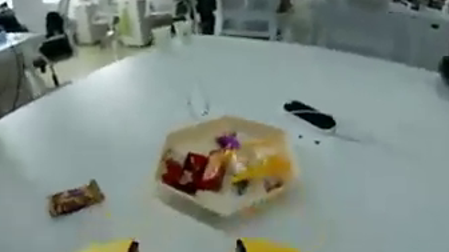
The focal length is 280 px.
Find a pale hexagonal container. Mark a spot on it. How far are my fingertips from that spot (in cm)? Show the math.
Where the fingertips would meet: pixel (212, 224), depth ~ 12.8 cm
Pale hexagonal container: pixel (197, 199), depth ~ 35.2 cm
Forward = object depth - fingertip depth = 35.2 - 12.8 = 22.4 cm
Right of the fingertips ~ 0.0 cm
Down from the fingertips ~ 6.1 cm
Total distance = sqrt(forward**2 + right**2 + down**2) = sqrt(22.4**2 + 0.0**2 + 6.1**2) = 23.2 cm
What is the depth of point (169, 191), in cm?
39.2
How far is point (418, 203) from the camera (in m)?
0.29
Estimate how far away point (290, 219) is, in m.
0.32
